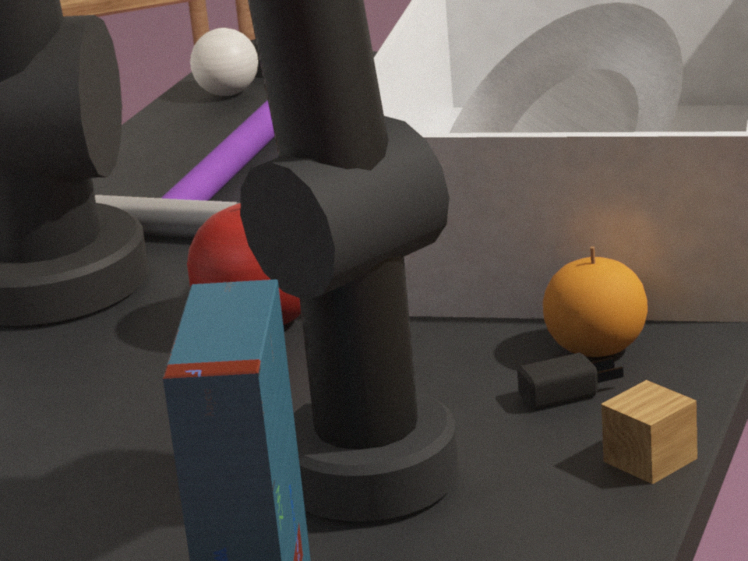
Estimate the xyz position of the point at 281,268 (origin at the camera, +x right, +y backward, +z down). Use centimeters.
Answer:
(-4.6, -94.7, -0.6)

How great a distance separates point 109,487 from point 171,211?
1.103 feet

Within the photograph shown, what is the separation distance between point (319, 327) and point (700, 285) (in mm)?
294

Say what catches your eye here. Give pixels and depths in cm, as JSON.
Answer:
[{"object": "charger", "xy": [564, 379], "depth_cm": 107.2}, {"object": "ball", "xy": [224, 61], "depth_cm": 158.6}]

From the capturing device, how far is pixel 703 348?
1128 mm

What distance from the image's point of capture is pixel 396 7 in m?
4.042

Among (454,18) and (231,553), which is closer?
(231,553)

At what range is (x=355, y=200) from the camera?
36.07 inches

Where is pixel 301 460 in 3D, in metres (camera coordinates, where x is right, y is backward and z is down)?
(-0.037, -0.983, 0.092)

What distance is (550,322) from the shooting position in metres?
1.116

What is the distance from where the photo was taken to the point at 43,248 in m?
1.239

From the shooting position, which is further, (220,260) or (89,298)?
(89,298)

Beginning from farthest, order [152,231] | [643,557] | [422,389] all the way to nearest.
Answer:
[152,231], [422,389], [643,557]

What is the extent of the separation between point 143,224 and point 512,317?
0.299 m

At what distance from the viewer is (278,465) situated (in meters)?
0.829

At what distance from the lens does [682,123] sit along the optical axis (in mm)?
1461

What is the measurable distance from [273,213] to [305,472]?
0.139 meters

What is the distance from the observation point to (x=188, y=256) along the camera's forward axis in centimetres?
118.7
